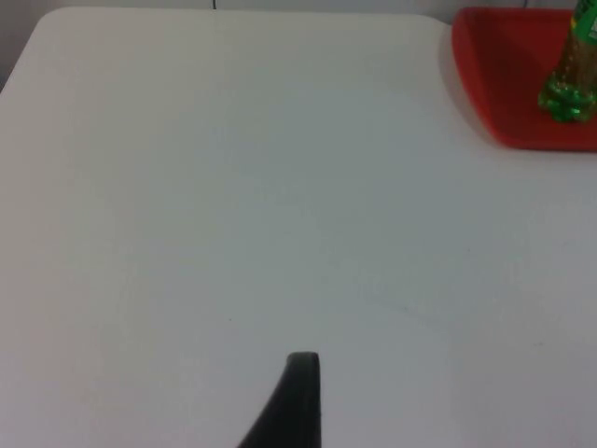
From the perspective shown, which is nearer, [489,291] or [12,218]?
[489,291]

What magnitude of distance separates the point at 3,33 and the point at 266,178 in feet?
1.529

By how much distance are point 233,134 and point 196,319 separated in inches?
8.78

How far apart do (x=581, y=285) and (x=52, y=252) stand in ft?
1.463

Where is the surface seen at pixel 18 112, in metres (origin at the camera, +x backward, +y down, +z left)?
(-0.606, -0.128, 0.298)

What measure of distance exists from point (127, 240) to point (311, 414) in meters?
0.439

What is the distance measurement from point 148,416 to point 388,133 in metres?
0.366

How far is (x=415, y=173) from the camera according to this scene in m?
0.565

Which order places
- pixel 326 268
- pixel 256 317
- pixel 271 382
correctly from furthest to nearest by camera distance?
pixel 326 268 → pixel 256 317 → pixel 271 382

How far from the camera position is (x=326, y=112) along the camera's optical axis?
24.50 inches

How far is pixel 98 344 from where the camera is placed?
0.434 meters

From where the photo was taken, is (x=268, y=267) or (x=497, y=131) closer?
(x=268, y=267)

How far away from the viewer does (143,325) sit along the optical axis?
446 mm

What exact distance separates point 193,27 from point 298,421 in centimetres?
71.2

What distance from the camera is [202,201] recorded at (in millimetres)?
532

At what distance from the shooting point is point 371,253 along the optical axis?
19.62 inches

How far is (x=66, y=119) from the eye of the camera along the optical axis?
0.601m

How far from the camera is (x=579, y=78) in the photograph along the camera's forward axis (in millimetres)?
584

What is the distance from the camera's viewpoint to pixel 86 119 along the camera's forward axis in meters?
0.603

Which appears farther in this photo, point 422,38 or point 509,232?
point 422,38

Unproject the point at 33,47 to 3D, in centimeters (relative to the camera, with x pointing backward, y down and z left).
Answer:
(-68.4, -22.2, 31.8)

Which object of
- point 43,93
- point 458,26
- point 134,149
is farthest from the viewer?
point 458,26

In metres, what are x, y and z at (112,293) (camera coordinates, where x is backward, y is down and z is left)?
(-0.463, 0.048, 0.153)
